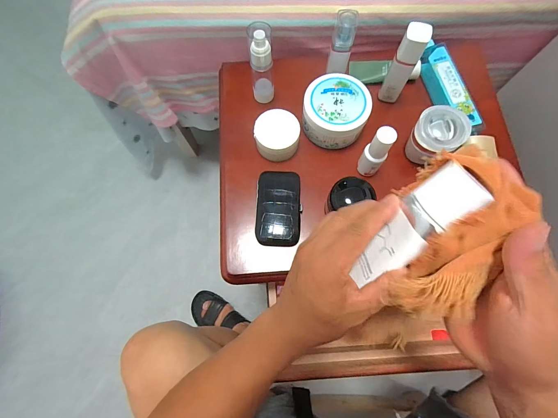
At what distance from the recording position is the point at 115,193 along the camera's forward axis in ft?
3.317

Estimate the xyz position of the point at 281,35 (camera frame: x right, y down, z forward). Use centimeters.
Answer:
(0.4, -30.5, 49.7)

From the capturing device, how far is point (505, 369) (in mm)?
201

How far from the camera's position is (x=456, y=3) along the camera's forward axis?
484 millimetres

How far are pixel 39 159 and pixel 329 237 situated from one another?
1.208 meters

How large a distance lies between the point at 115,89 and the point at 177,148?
1.035ft

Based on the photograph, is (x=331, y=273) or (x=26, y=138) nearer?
(x=331, y=273)

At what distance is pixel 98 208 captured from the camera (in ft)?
3.291

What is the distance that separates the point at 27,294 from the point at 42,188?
0.372 metres

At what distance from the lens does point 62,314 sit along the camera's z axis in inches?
34.72

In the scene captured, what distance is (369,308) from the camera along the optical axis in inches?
9.56

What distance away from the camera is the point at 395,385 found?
2.540 ft

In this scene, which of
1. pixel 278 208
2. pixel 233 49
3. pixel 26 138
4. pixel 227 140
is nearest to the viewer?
pixel 278 208

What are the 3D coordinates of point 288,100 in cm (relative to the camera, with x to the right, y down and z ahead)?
(1.6, -18.5, 47.9)

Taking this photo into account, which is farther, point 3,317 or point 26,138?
point 26,138

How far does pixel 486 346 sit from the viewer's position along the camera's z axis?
212 millimetres

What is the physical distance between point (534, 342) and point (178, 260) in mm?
849

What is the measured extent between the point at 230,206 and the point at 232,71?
0.230 meters

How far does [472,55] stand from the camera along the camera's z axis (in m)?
0.483

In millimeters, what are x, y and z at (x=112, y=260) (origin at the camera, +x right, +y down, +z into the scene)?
(-539, 165, 914)

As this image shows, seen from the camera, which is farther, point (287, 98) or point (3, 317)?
point (3, 317)

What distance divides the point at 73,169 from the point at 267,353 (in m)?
1.132

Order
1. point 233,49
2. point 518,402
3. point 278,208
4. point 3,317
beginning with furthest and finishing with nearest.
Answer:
point 3,317
point 233,49
point 278,208
point 518,402
